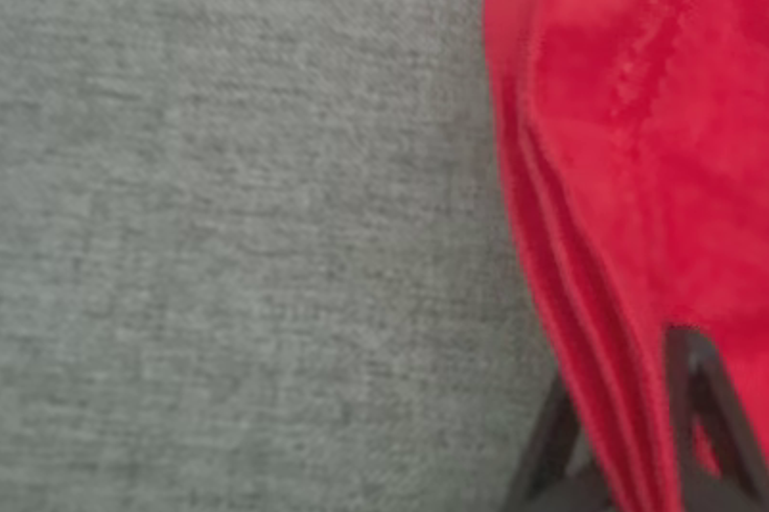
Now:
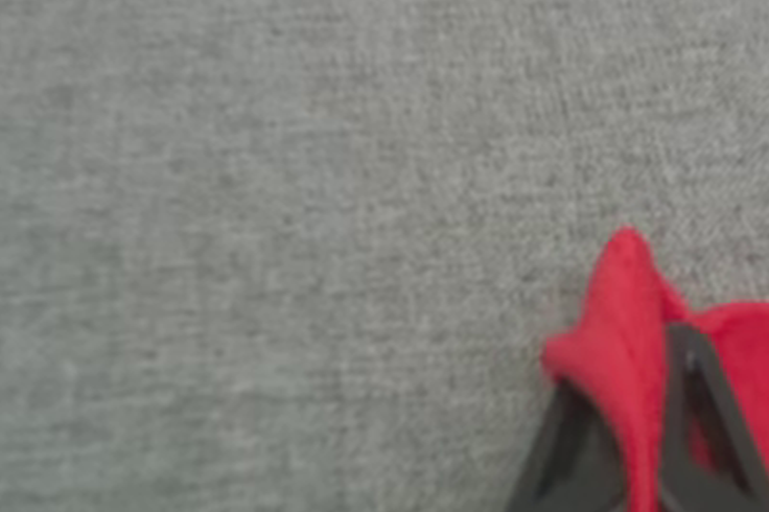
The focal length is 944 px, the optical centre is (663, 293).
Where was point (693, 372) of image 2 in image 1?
on the gripper
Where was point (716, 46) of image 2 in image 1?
out of view
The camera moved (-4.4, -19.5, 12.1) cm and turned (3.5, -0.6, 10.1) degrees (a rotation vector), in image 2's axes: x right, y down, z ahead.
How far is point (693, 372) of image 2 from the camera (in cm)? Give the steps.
Match in image 1: it moves with the camera, so can't triangulate
Estimated depth ≈ 9.8 cm
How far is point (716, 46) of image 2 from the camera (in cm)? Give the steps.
Match in image 1: out of view, so can't triangulate
Estimated depth ≈ 13.0 cm
